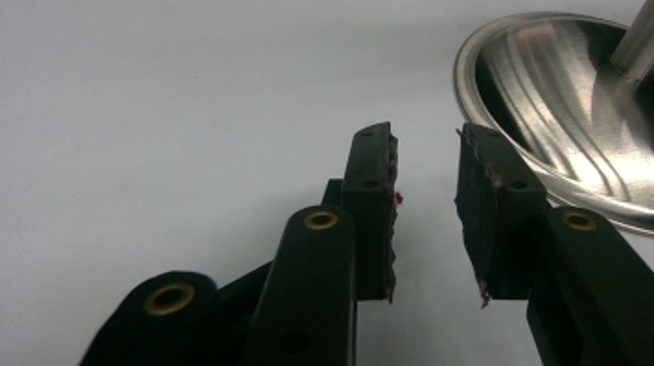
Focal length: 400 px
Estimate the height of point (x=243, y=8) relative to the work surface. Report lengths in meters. 0.000
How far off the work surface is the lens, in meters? 0.116
